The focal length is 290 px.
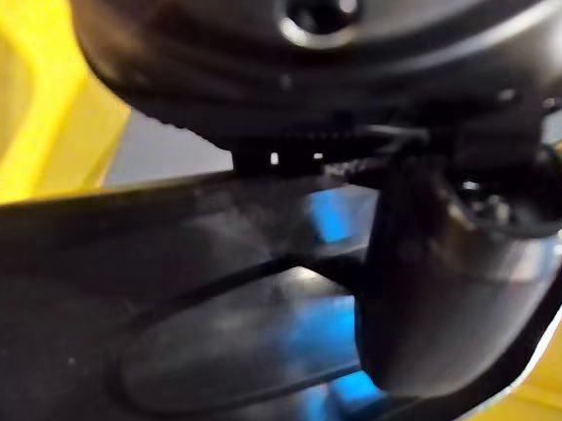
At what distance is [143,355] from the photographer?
0.08m

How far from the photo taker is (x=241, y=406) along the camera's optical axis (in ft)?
0.29

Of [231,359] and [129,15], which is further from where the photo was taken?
[231,359]

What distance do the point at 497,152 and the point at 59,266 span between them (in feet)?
0.31

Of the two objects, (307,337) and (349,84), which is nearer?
(349,84)

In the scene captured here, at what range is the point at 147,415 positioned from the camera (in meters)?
0.08

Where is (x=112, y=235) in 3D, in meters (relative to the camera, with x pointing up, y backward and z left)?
(-0.006, -0.071, 0.039)

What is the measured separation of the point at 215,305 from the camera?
82 millimetres

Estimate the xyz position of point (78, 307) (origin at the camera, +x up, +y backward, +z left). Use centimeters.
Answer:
(-2.3, -6.9, 4.7)

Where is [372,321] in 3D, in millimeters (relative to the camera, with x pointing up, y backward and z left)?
(-26, -66, -22)

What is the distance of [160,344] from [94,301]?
0.02m

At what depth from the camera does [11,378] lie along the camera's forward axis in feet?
0.21

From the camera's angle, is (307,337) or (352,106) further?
(307,337)

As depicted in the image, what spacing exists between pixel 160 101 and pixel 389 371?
0.07 m

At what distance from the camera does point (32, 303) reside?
0.07m

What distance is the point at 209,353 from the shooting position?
0.09 metres

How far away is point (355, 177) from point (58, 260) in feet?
0.24

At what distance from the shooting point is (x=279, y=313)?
0.09 meters

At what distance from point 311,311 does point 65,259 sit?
0.209ft

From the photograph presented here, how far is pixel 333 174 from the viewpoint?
81 millimetres

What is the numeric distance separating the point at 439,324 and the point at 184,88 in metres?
0.06
